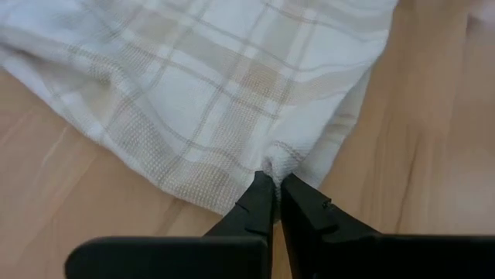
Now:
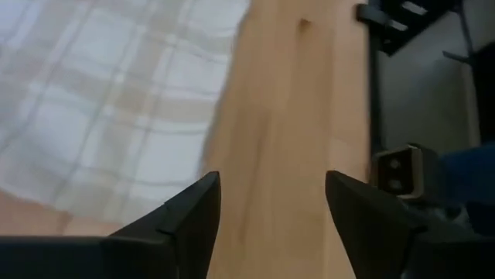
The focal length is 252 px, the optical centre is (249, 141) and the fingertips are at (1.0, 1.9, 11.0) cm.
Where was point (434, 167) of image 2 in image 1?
out of view
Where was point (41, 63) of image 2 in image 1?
[173, 26]
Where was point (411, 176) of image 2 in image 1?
out of view
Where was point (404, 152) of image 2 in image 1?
out of view
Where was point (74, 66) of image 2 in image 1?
[204, 32]
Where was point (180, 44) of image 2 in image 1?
[320, 20]
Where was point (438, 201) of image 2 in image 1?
out of view
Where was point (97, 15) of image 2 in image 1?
out of view
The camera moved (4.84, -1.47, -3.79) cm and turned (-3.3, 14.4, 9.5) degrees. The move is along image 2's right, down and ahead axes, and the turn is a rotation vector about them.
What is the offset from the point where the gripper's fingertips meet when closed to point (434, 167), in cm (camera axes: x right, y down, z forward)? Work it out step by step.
Same point in image 1: out of view, so can't triangulate
Depth by eye ≈ 19.2 cm
Right of the camera ≈ 14.3 cm
Down from the camera ≈ 2.0 cm
Offset = (right, down, depth) − fingertips = (14.3, 2.0, 19.2) − (1.0, 1.9, 11.0) = (13.3, 0.1, 8.2) cm
Between the fingers? no
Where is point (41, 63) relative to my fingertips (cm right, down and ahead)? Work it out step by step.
Same point in image 1: (173, 26)
Lens distortion: small
With the camera's turn undone = (173, 26) rotated by (3.3, -14.4, -9.5) degrees = (70, 14)
Parallax in y = 14 − 63 = -49 px
Pixels from centre = 14 − 141 = -127 px
Depth = (focal length × move down − pixels from centre × move ahead) ÷ parallax = (252 × (-1.47) − (-127) × (-3.79)) ÷ (-49) = (-370.44 − 481.33) ÷ (-49) = -851.77 ÷ (-49) = 17.4 cm
Right of the camera ≈ -14.6 cm
Down from the camera ≈ -5.5 cm
Offset = (right, down, depth) − fingertips = (-14.6, -5.5, 17.4) − (1.0, 1.9, 11.0) = (-15.6, -7.4, 6.4) cm
Between the fingers? no
